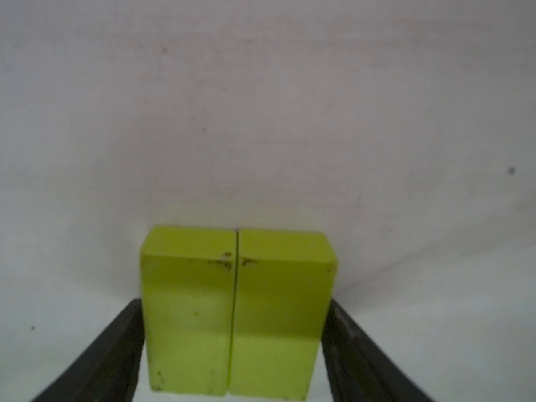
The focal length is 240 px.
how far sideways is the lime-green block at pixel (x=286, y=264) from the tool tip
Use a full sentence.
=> To line the gripper up with the lime-green block at pixel (x=286, y=264), it needs to move 1.7 centimeters right.
